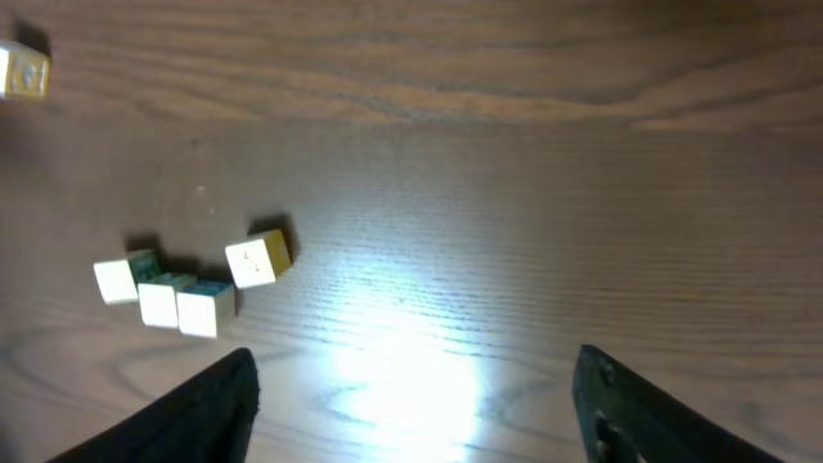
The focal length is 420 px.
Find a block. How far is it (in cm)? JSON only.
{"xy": [259, 257], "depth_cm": 28.5}
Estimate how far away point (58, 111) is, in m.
0.319
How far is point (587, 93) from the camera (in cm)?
25.9
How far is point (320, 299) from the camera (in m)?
0.319
